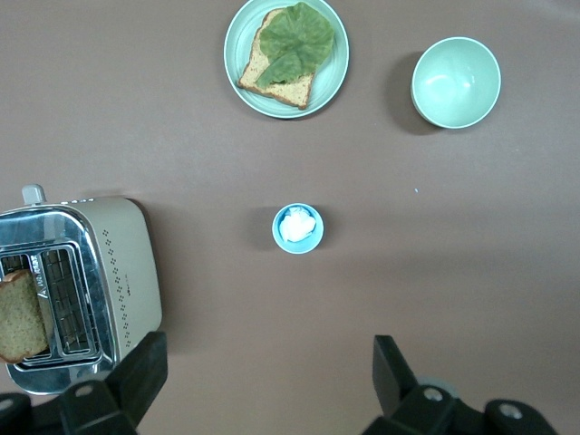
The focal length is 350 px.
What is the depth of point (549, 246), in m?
0.612
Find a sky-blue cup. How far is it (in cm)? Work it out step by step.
Location: (303, 246)
Opposite edges: (272, 228), (323, 228)
Apparent size = 323 - 272 = 51 px
Real size: about 8.1 cm
Depth = focal length * real size / apparent size = 350 * 8.1 / 51 = 55.6 cm
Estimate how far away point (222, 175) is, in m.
0.603
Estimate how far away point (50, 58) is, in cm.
58.0
